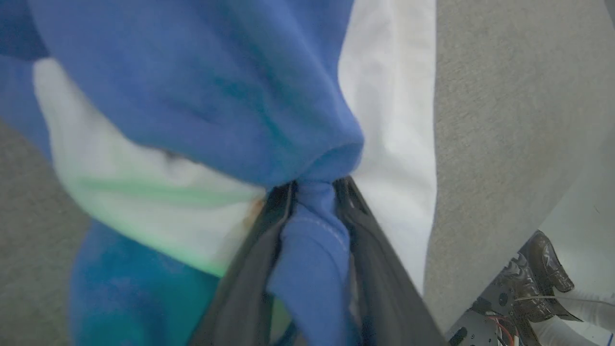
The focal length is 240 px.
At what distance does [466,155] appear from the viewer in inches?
5.59

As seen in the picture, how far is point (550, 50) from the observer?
0.17 m

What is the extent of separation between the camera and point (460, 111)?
141 millimetres

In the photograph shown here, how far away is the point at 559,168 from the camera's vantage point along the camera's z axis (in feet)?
0.56

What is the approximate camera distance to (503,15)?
151mm

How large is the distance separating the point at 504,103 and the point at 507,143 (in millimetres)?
26

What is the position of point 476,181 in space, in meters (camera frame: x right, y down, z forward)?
(0.106, 0.011, 0.144)

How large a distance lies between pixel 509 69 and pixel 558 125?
0.07m

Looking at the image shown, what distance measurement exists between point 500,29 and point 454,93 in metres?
0.06

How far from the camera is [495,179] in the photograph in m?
0.15

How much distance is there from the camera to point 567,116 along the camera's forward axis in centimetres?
17.3

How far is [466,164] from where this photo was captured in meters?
0.14

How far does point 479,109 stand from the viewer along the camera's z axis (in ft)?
0.47

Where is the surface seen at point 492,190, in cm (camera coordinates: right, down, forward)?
(12.0, 1.7, 14.8)

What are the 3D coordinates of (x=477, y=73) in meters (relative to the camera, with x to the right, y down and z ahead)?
(0.107, -0.057, 0.145)
